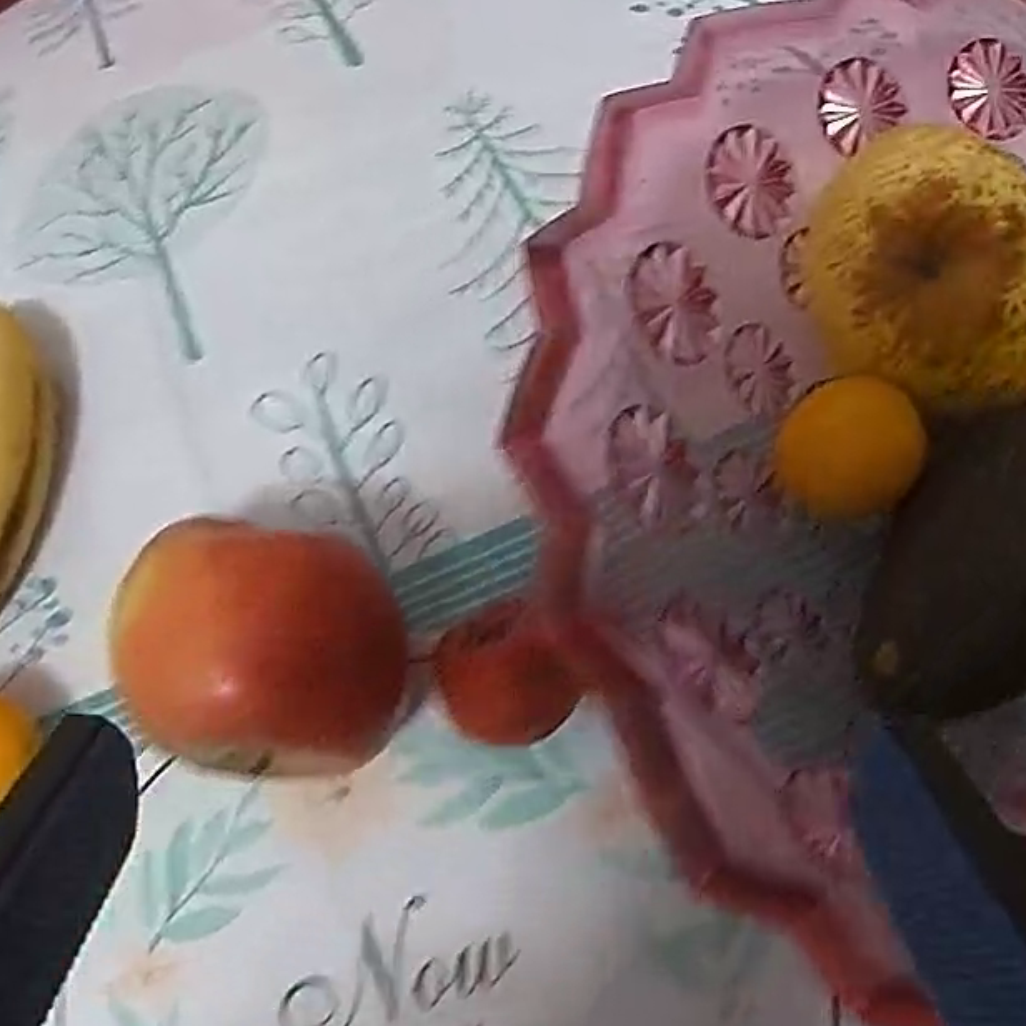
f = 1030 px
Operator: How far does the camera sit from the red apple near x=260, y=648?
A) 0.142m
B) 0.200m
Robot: B) 0.200m
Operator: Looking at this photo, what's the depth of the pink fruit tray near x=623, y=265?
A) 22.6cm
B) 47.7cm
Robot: A) 22.6cm
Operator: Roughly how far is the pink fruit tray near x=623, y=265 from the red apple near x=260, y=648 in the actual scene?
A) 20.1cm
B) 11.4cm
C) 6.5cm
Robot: B) 11.4cm
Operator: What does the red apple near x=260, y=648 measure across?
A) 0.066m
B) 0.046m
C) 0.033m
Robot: A) 0.066m
